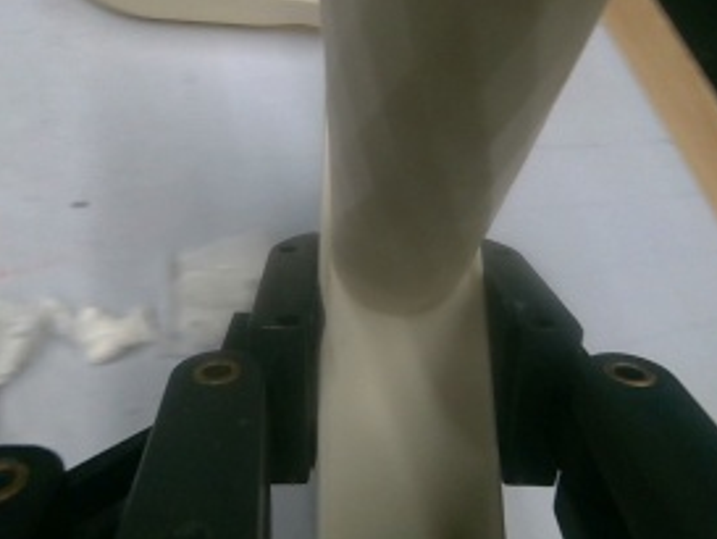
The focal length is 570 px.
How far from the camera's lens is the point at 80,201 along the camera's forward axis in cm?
16.5

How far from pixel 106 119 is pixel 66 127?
0.012m

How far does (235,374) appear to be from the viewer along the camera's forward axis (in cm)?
7.2

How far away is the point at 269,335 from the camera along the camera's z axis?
7.9 centimetres

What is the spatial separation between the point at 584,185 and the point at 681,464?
210 mm

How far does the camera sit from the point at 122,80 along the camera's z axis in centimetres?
18.8

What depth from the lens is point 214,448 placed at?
0.059 m

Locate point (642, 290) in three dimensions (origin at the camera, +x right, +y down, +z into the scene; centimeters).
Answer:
(11.5, 0.9, 23.4)

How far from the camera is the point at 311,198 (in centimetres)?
19.5

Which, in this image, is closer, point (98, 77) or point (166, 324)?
point (166, 324)

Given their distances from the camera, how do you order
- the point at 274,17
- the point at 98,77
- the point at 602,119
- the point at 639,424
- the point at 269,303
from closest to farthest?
the point at 639,424 < the point at 269,303 < the point at 98,77 < the point at 274,17 < the point at 602,119

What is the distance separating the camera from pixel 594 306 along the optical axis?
0.221 metres

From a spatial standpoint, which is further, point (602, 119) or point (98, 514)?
point (602, 119)

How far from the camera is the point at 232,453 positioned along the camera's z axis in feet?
0.192

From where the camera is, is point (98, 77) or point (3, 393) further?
point (98, 77)

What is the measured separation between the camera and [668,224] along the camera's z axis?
10.19 inches

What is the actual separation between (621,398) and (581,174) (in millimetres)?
204

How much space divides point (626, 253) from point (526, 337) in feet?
0.610

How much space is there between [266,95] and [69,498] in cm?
17.1

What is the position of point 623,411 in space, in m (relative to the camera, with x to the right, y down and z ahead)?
(0.030, 0.016, 0.066)

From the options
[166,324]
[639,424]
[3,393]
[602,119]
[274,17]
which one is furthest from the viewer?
[602,119]

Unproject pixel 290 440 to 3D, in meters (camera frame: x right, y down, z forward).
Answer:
(-0.010, 0.024, 0.080)

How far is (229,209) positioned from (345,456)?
0.118 meters
